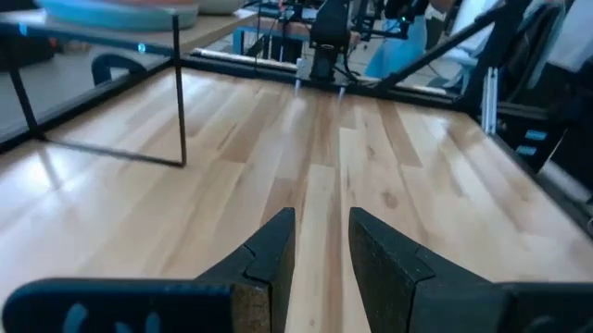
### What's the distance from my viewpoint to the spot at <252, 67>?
around 74.2 centimeters

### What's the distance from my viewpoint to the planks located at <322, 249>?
around 30.5 centimeters

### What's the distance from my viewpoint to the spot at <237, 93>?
around 63.6 centimeters

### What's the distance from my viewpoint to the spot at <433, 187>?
around 43.2 centimeters

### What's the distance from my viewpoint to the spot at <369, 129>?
around 57.4 centimeters

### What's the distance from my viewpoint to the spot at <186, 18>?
around 38.5 centimeters

